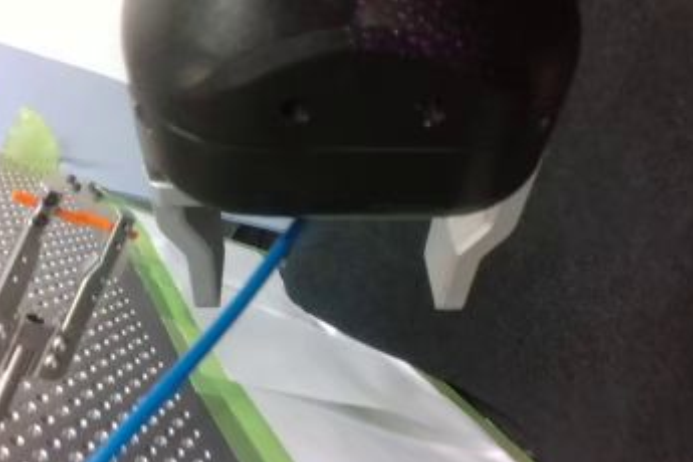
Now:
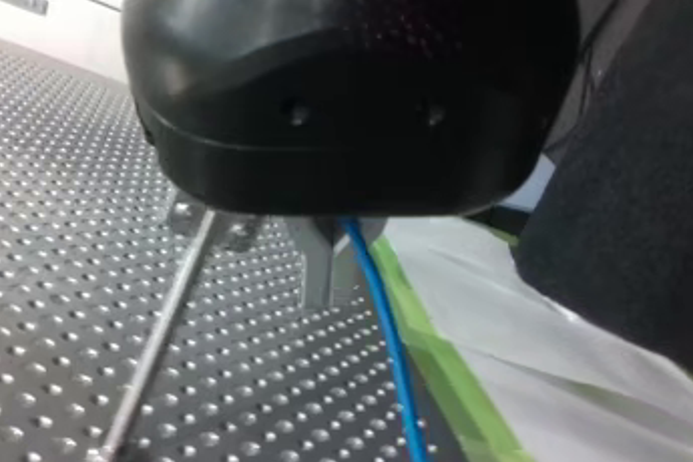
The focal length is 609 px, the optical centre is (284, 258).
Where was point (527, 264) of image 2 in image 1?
[294, 285]
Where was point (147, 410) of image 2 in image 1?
out of view
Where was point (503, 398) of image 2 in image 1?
[286, 433]
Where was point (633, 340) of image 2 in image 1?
[381, 348]
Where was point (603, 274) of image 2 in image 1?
[355, 292]
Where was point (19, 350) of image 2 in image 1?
out of view
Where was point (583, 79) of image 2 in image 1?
hidden
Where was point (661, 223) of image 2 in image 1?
[398, 249]
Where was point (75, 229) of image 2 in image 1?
out of view
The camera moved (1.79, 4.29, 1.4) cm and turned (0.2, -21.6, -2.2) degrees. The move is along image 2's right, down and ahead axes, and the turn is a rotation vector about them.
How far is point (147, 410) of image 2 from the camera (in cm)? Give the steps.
Match in image 1: out of view, so can't triangulate
Estimated depth ≈ 27.5 cm
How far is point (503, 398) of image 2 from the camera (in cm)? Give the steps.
Match in image 1: (286, 433)
Lens distortion: small
With the camera's turn undone = (286, 433) rotated by (-0.2, 21.6, 2.2) degrees = (520, 453)
Shift in y = 453 - 398 = 55 px
Pixels from centre = 453 - 258 = 195 px
Depth = (focal length * move down - pixels from centre * move ahead) / shift = (609 * 4.29 - 195 * 1.4) / 55 = (2612.61 - 273) / 55 = 2339.61 / 55 = 42.5 cm
